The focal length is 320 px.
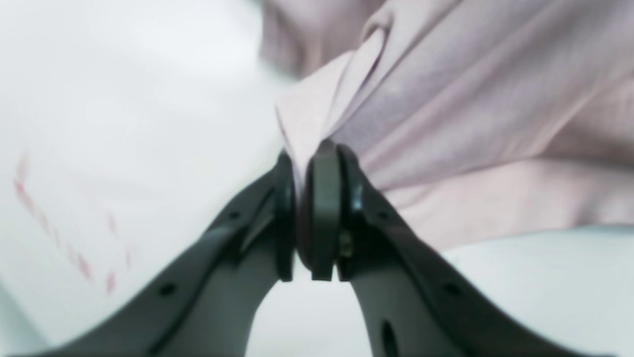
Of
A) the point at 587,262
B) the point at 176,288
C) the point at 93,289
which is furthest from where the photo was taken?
the point at 93,289

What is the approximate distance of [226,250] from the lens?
0.071 m

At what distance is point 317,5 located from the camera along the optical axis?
0.654 ft

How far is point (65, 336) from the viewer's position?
0.371m

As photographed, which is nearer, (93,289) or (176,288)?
(176,288)

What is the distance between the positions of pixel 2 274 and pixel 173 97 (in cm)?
38.6

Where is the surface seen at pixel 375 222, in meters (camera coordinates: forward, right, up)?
(0.081, 0.015, -0.011)

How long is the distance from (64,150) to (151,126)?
0.118 metres

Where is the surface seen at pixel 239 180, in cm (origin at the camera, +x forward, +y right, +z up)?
(24.6, -6.1, -0.1)

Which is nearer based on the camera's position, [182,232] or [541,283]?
[541,283]

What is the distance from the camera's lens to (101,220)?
0.307 meters

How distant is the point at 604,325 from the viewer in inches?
7.18

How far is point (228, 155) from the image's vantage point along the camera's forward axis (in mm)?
244

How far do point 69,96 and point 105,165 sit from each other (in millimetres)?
70

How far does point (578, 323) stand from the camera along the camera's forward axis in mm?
187

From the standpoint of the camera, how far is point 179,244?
0.281m

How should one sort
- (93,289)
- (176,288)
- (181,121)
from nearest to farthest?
(176,288)
(181,121)
(93,289)

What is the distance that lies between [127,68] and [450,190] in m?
0.262

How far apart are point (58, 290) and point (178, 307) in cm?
42.0

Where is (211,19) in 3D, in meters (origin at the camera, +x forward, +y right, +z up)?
(0.223, -0.074, 0.111)

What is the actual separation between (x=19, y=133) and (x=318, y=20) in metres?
0.339

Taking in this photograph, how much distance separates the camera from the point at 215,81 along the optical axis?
23.3cm
